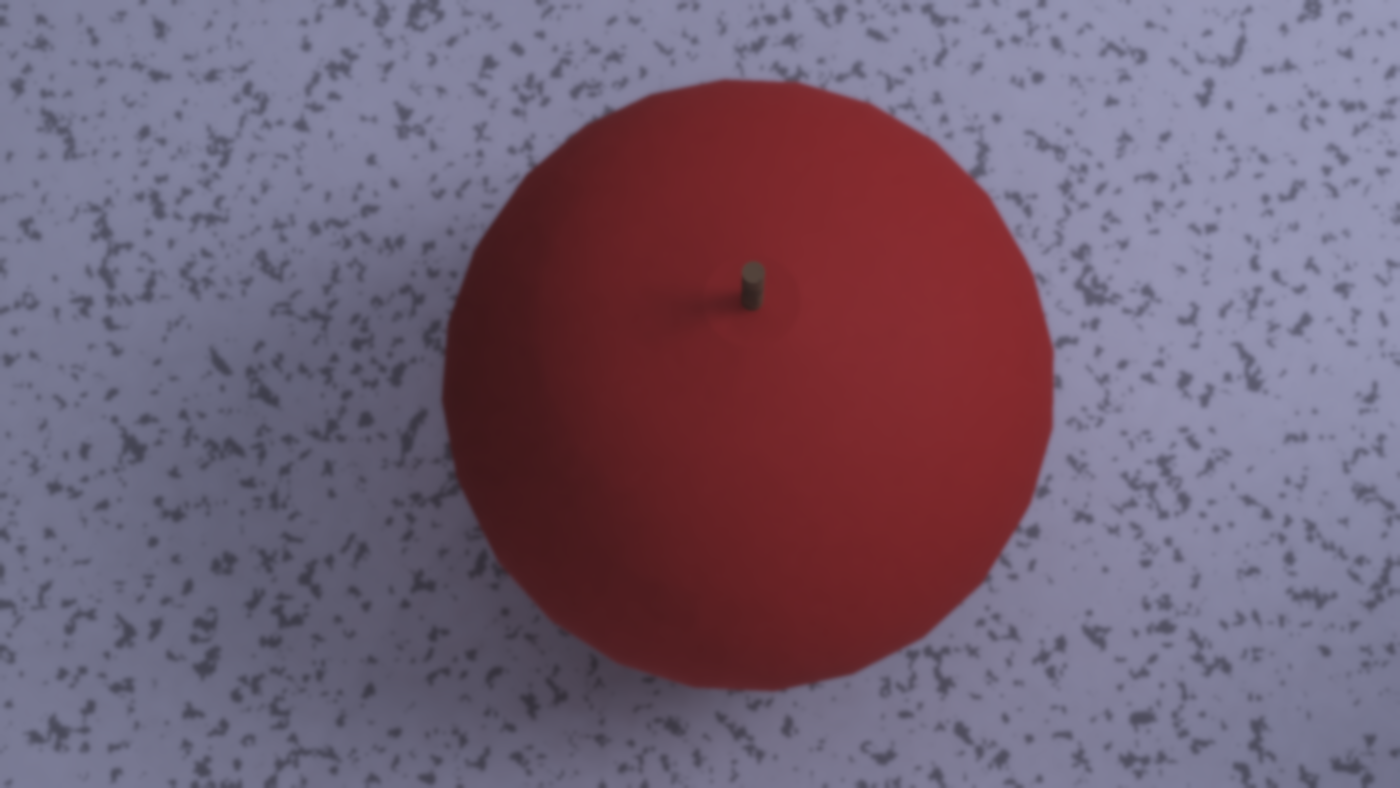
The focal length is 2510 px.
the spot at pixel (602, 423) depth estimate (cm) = 28
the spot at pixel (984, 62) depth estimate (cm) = 37
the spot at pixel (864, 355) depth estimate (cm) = 28
